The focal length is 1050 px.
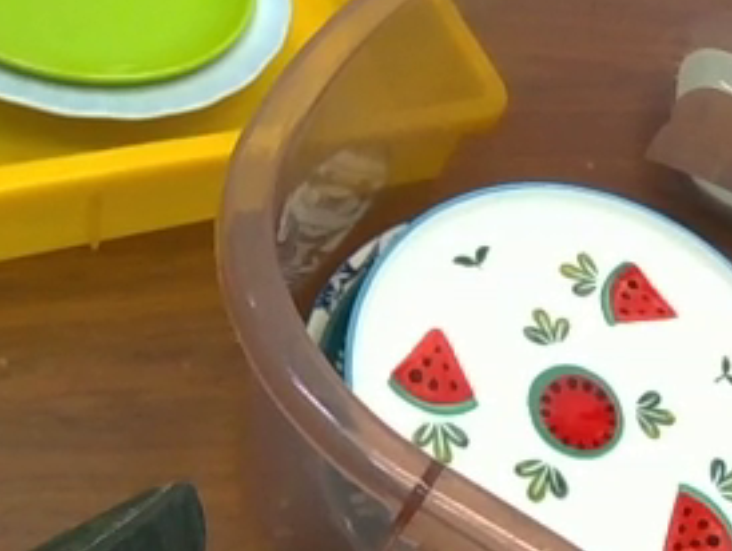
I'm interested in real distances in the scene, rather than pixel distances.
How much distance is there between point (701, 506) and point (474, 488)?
19.0cm

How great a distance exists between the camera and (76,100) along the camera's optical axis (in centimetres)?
44.2

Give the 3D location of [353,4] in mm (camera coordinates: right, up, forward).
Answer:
(-3, 85, 338)

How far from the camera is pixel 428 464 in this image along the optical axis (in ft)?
0.810

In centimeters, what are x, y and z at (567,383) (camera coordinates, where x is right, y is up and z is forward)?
(8.2, -4.4, 41.6)

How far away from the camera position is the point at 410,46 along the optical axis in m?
0.370

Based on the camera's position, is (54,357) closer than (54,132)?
Yes

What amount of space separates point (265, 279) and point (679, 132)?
0.297 meters

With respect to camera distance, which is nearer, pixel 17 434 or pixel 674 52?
pixel 17 434

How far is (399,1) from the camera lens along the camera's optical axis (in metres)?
0.343

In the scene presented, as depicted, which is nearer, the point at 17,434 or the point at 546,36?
the point at 17,434

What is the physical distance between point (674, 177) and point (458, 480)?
31.7cm

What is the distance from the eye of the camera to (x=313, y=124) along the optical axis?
313 millimetres

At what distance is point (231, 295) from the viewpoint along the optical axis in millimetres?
269

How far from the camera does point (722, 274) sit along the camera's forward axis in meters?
0.461

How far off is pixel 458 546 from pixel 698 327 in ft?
0.802

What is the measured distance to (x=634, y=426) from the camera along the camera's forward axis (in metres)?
0.412

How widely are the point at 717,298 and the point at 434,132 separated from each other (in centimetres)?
14.7

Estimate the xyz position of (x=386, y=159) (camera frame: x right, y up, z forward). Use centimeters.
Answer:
(0.9, 4.6, 42.7)

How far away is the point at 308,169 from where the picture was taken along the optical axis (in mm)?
328

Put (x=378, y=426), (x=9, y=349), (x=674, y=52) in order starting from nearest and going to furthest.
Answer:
(x=378, y=426)
(x=9, y=349)
(x=674, y=52)

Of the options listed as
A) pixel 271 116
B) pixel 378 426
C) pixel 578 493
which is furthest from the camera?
pixel 578 493

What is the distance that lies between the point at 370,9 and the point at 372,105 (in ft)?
0.135
